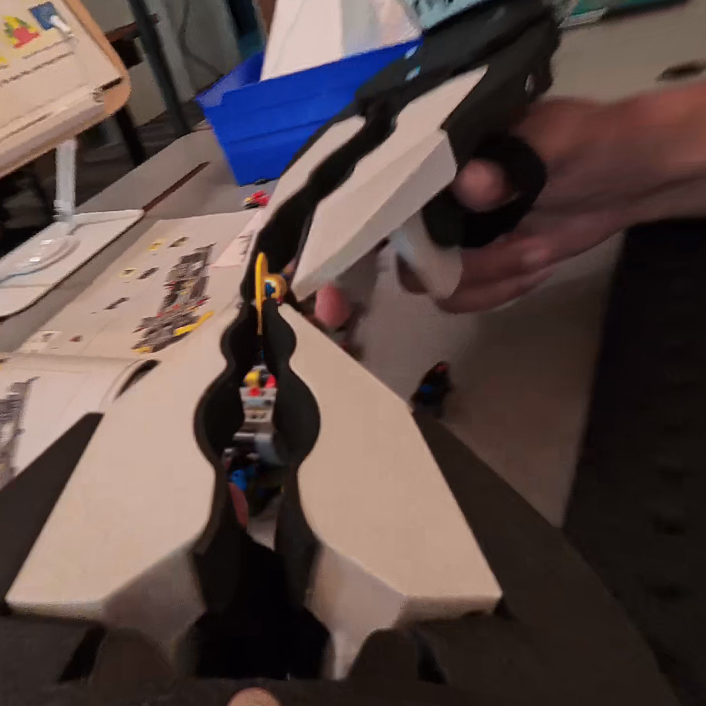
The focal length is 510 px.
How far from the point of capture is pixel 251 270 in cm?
15.9

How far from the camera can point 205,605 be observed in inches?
2.69

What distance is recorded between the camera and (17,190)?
7.171ft

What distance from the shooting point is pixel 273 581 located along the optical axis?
7.84 inches

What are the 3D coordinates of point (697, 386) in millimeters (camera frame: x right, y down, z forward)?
(126, 14, 222)

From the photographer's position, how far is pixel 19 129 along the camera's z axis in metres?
0.437

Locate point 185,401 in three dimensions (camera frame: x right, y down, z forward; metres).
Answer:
(-0.034, 0.010, 0.095)

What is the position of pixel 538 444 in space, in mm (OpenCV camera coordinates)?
(76, 41, 238)

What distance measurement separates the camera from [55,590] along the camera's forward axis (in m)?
0.058

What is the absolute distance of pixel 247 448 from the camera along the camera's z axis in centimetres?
22.4

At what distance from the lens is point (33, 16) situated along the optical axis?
1.542 feet

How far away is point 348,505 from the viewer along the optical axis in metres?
0.078

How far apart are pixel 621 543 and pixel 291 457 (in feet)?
0.417
